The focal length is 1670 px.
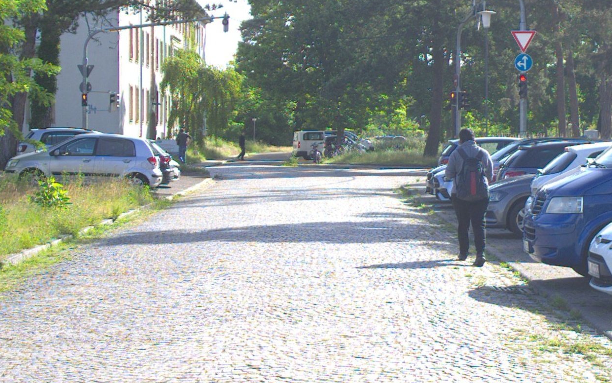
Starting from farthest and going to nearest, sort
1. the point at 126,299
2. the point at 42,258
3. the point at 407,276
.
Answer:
the point at 42,258 > the point at 407,276 > the point at 126,299

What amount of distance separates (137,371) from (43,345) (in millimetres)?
1801

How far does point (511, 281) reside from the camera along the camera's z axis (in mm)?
18689

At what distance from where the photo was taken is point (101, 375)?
34.7 feet

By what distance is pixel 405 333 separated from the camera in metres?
13.4

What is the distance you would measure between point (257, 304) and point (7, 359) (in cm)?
378

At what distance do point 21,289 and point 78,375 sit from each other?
718 cm

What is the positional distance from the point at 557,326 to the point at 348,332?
2142 mm

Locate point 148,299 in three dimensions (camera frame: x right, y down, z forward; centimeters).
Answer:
(-146, 99, 1559)

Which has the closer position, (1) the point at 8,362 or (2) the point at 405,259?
(1) the point at 8,362

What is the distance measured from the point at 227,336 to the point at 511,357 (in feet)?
7.34

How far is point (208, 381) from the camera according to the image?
10.3m

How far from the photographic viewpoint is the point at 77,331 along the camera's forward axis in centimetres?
1331

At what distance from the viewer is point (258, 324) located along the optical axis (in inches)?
536

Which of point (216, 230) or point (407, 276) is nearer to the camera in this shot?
point (407, 276)

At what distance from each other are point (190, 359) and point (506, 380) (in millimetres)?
2170

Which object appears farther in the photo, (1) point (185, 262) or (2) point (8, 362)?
(1) point (185, 262)

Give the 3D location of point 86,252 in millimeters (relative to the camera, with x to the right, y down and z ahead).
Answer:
(-2925, 808, 22411)

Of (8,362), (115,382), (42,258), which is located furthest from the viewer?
(42,258)

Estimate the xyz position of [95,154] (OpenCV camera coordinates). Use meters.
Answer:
(-5.06, -0.89, 40.29)

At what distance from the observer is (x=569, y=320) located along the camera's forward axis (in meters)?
14.9

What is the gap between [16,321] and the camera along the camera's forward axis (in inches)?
559

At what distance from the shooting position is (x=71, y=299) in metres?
16.0
